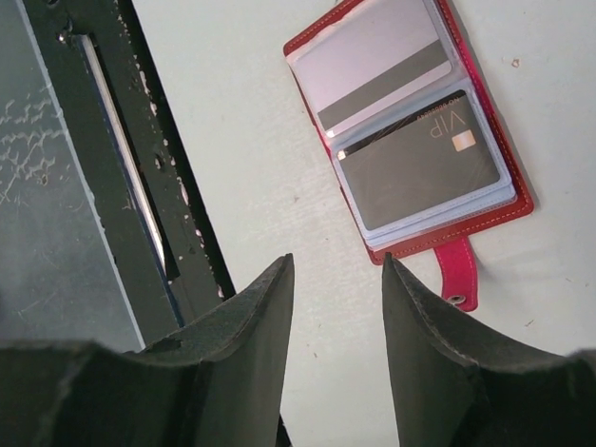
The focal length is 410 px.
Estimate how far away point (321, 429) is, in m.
0.318
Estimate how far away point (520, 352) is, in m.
0.068
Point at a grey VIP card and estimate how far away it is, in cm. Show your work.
Pixel: (422, 162)
Opposite edges: (349, 189), (483, 134)
Span in the image = √((483 - 349)² + (189 - 134)²) = 145 px
True span ≈ 8.5 cm
Distance = focal length · true span / span in the image = 410 · 8.5 / 145 = 24.0 cm
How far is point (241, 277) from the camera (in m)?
0.329
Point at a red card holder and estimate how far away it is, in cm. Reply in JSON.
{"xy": [453, 232], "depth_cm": 23.7}
